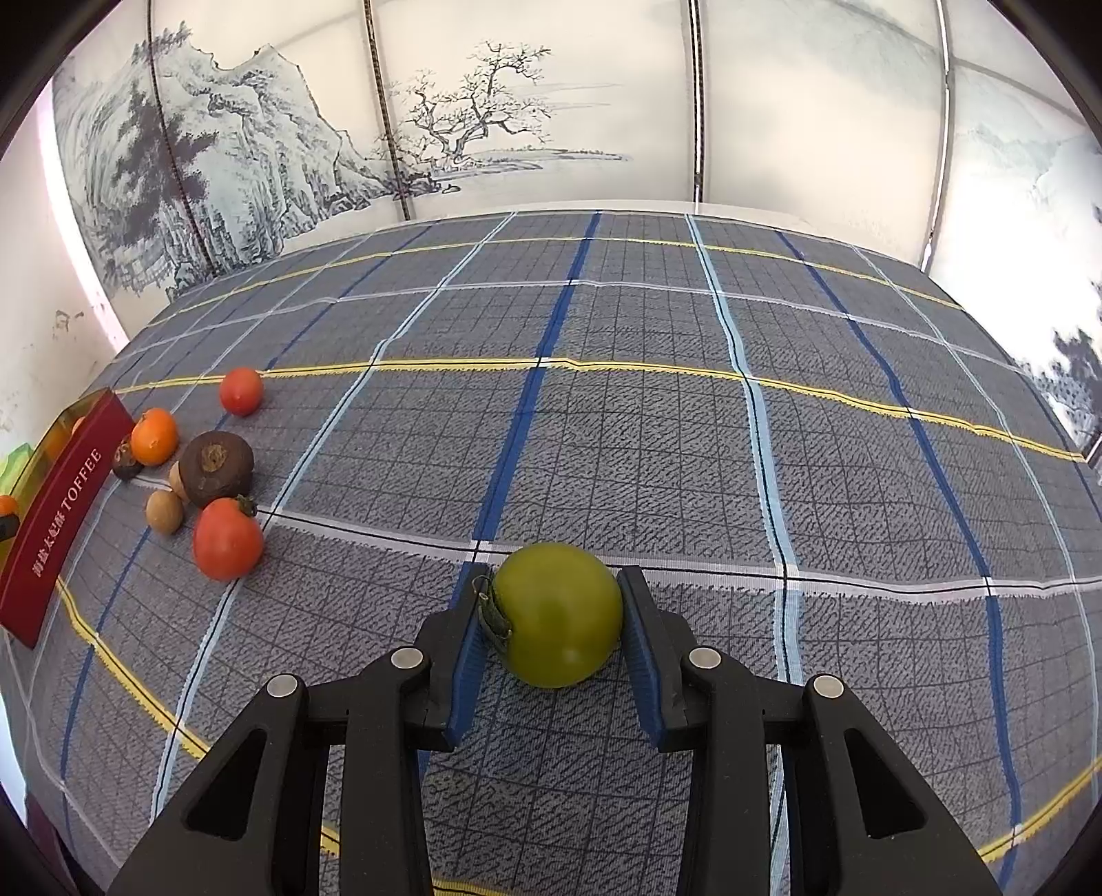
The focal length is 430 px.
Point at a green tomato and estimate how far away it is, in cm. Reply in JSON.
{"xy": [558, 615], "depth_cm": 9.4}
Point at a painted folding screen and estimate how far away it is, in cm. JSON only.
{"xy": [483, 125], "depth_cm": 49.7}
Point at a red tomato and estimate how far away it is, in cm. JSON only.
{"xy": [228, 540], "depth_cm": 12.5}
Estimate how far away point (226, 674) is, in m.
0.11
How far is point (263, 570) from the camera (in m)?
0.14
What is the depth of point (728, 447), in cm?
16.3
